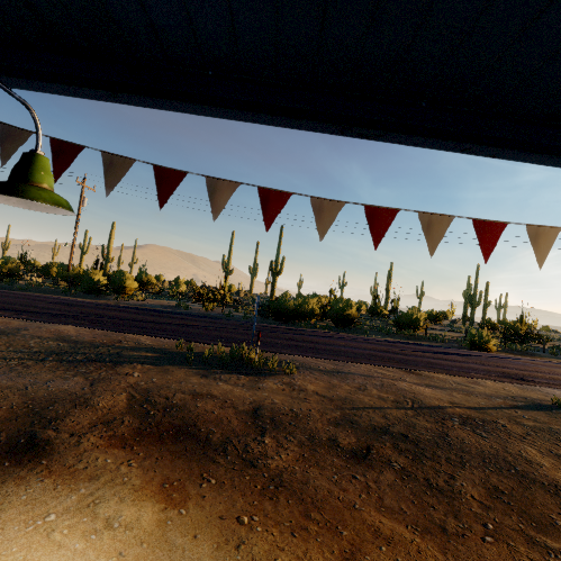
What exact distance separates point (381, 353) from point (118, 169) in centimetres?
1283

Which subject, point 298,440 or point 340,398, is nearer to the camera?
point 298,440

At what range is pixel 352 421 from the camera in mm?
6569

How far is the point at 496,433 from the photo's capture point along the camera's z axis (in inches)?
270

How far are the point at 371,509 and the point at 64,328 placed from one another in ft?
34.4

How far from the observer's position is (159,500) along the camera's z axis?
3.69 meters

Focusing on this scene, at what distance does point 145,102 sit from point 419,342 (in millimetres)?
21302

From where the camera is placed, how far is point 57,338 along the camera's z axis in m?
9.76

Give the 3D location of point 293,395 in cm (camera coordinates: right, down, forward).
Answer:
(28, 242, 767)

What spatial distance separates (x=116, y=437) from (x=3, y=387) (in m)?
2.71

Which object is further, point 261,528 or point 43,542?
point 261,528

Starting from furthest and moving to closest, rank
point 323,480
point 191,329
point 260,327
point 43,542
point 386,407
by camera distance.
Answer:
point 260,327, point 191,329, point 386,407, point 323,480, point 43,542

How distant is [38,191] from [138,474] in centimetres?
337

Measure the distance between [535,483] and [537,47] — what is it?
5551 millimetres

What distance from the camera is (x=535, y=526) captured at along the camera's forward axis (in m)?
4.21

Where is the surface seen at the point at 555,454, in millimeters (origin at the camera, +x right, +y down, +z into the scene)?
(4775, 3016, 6307)

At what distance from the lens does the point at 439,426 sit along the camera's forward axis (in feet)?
22.4

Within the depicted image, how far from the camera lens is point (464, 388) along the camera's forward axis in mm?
10163

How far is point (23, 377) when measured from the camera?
21.5ft

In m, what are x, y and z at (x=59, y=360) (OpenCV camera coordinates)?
(-4.84, 1.74, 7.91)

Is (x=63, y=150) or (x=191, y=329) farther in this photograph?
(x=191, y=329)

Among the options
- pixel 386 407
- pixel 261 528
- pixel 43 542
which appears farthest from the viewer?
pixel 386 407

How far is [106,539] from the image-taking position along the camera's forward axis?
313 centimetres
